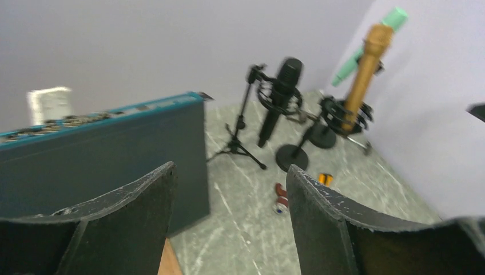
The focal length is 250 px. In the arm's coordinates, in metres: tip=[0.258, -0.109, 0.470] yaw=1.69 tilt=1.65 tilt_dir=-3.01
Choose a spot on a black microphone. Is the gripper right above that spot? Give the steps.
Black microphone: at (283, 88)
Going straight down, the gripper lands: below the picture
Offset right in the picture ≈ 0.108 m
Offset up in the picture ≈ 0.291 m
Picture right, in the arm's axes = (cos(yaw), sin(yaw)) = (cos(1.69), sin(1.69)) = (-0.119, 0.993)
Picture up, in the arm's axes = (-sin(yaw), cos(yaw)) = (-0.993, -0.119)
Move = offset right × picture right + offset up × picture up = 0.108 × (-0.119, 0.993) + 0.291 × (-0.993, -0.119) = (-0.302, 0.073) m
Target = tip + move = (0.258, -0.109) + (-0.302, 0.073) = (-0.044, -0.036) m
Distance to move = √((-0.302)² + 0.073²) = 0.311 m
Lined up (within 0.02 m)? 0.311 ≥ 0.02, so no
